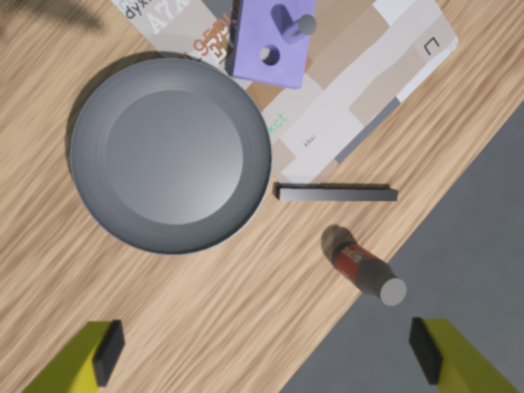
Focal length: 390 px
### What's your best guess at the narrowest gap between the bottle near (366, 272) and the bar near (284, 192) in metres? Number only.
0.055

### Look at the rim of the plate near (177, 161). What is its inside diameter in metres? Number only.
0.197

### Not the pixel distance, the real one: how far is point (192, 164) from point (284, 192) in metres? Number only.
0.107

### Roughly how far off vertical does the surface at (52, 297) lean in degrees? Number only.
90

